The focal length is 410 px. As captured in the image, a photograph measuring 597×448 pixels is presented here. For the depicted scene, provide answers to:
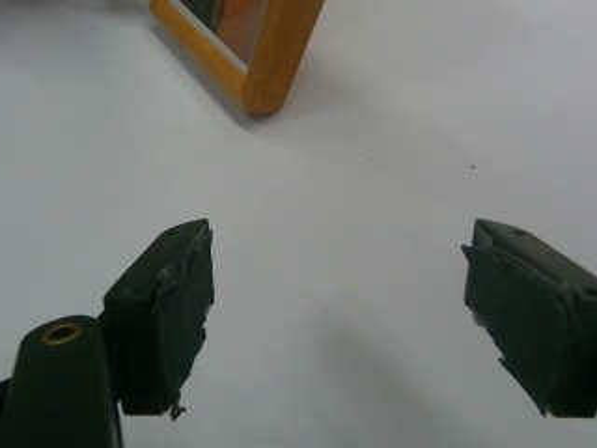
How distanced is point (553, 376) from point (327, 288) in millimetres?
94

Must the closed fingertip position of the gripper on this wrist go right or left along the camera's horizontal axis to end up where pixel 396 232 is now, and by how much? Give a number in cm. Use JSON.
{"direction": "right", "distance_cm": 3.1}

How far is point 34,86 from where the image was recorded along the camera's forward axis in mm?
231

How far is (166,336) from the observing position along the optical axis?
73mm

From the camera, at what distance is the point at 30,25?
268 millimetres

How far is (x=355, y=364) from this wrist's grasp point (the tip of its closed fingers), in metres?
0.053

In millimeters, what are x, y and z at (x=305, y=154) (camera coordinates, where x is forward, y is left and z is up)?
(198, -3, 34)

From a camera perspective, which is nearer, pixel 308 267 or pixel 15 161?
pixel 308 267

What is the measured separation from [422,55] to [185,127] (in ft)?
0.488

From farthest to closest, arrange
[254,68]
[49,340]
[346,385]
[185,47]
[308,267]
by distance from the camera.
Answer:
1. [185,47]
2. [254,68]
3. [308,267]
4. [346,385]
5. [49,340]

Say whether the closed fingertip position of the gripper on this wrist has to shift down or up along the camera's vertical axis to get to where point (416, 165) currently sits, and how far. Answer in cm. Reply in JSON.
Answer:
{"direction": "up", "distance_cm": 3.7}

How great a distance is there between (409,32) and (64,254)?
235 mm

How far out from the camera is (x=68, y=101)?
22.2cm

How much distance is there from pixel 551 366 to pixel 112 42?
0.282 meters

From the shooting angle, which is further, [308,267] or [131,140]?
[131,140]

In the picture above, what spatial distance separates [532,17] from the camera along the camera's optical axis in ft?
0.901

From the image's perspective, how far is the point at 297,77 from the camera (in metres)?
0.231

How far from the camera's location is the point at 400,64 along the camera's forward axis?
24.0 centimetres

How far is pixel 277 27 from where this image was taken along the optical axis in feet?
0.572

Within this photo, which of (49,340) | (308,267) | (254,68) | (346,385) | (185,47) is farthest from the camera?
(185,47)

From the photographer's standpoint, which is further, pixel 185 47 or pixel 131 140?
pixel 185 47

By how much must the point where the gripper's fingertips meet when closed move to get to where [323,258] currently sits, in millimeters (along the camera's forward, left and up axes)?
(54, 0, -6)

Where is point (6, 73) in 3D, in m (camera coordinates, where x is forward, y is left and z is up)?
(0.239, 0.172, 0.088)

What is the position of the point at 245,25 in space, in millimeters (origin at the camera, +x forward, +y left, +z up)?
(209, 27, 103)

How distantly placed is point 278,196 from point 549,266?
12.3cm

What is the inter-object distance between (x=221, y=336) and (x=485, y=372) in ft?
0.315

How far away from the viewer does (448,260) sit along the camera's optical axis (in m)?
0.167
